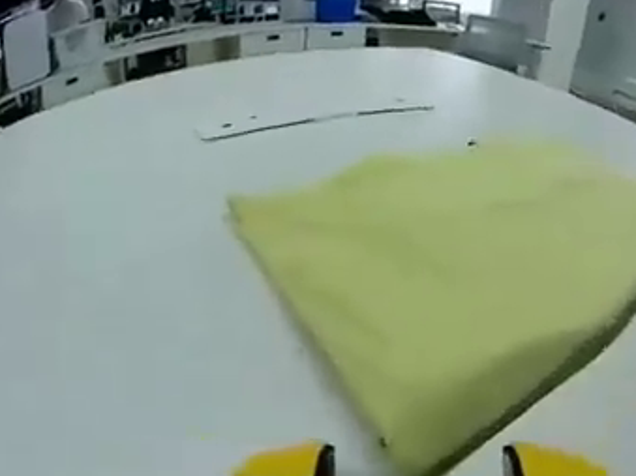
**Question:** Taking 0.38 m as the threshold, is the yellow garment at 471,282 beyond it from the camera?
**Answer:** No.

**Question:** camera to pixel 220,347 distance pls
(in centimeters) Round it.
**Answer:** 18 cm.

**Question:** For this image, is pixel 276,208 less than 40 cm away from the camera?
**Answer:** Yes.

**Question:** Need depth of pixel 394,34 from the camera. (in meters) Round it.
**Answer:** 2.55 m.

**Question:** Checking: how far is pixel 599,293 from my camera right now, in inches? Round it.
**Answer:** 7 in.

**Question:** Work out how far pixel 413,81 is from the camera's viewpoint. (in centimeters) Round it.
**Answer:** 61 cm.

